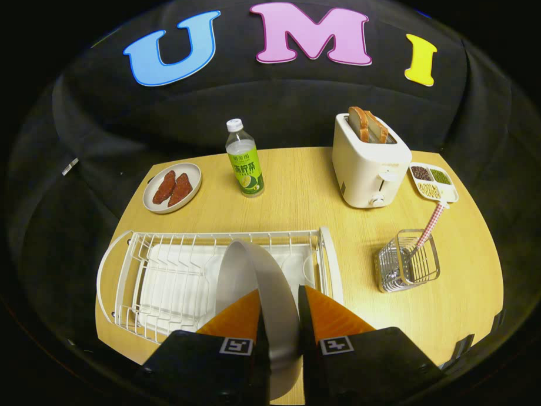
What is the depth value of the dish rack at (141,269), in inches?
14.0 inches
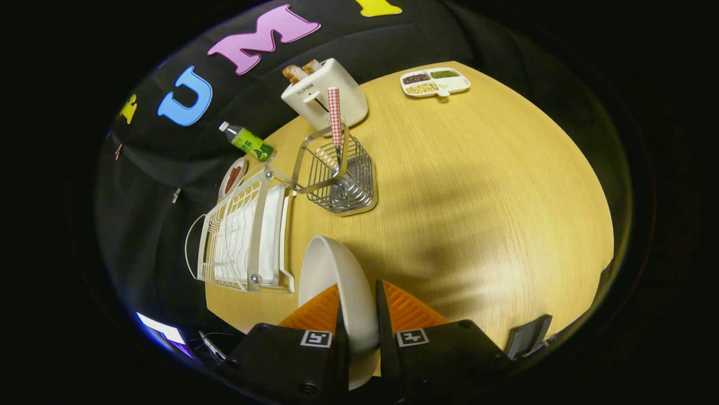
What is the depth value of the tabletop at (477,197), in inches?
7.5 inches
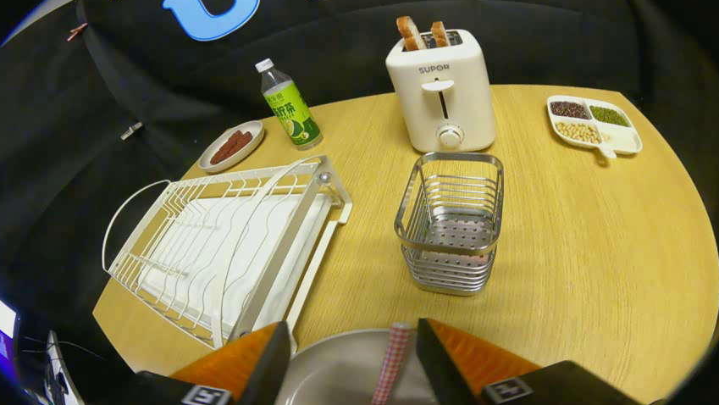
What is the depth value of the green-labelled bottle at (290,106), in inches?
17.6 inches
